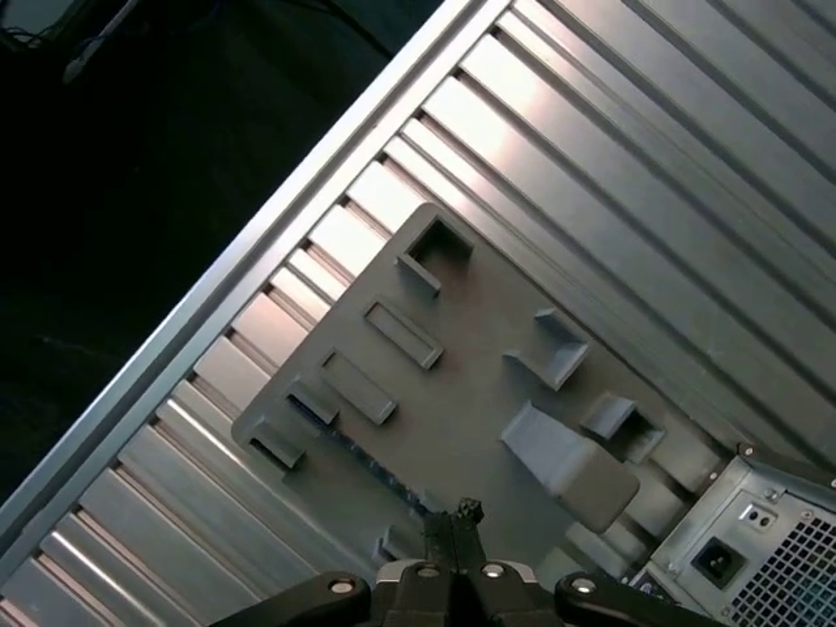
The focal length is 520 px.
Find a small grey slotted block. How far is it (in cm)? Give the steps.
Location: (576, 470)
Edge pixels: (546, 489), (590, 439)
Size in pixels = √((590 - 546)² + (489 - 439)²) = 67 px
Real size ≈ 2.8 cm
Depth = focal length · real size / size in pixels = 520 · 2.8 / 67 = 21.7 cm
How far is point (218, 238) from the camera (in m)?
1.158
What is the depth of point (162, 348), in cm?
35.1
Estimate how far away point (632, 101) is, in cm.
35.7
